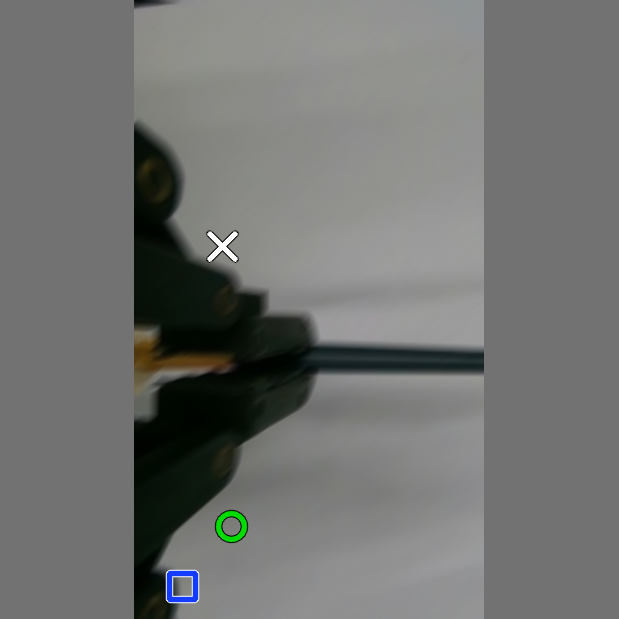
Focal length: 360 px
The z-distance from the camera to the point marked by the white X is 16 cm.
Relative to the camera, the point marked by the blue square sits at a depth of 15 cm.
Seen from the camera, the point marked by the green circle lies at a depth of 15 cm.
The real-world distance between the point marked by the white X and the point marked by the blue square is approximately 15 cm.
